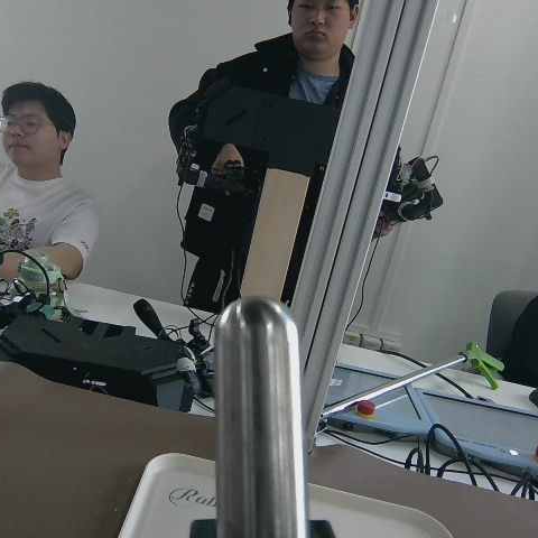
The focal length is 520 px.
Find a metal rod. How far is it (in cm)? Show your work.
Pixel: (262, 501)
Edges: (217, 418), (302, 417)
Span in pixels = √((302 - 217)² + (418 - 417)²) = 85 px
Real span ≈ 1.8 cm
Depth = focal length · real span / span in pixels = 520 · 1.8 / 85 = 11.0 cm
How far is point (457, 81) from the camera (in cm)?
235.9
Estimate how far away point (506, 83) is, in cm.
233.7
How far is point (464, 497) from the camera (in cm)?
59.4
